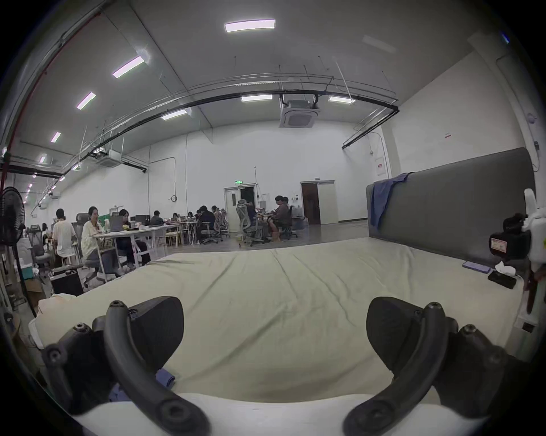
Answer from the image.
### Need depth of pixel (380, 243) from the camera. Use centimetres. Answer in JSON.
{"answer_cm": 110.2}

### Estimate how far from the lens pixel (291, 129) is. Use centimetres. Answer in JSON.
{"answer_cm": 719.5}

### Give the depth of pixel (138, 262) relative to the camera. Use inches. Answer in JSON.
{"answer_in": 49.9}

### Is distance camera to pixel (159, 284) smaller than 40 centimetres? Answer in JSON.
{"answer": false}

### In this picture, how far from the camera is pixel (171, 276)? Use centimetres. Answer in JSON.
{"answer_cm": 78.8}

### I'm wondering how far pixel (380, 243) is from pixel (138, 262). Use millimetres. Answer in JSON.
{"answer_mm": 2286}

